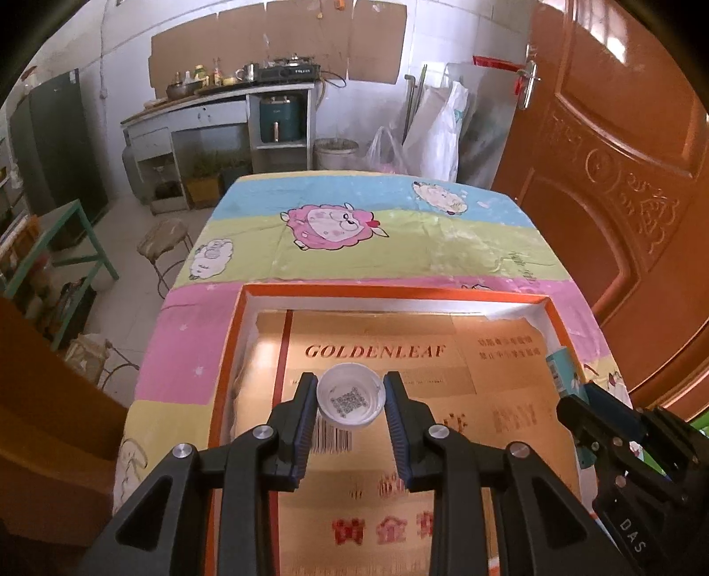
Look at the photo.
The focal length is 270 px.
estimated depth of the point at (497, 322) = 24 centimeters.
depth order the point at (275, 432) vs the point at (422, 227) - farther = The point at (422, 227).
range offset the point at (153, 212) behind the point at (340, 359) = 125 centimeters.
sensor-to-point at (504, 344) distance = 23 centimeters.
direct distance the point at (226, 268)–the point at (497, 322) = 29 centimeters.
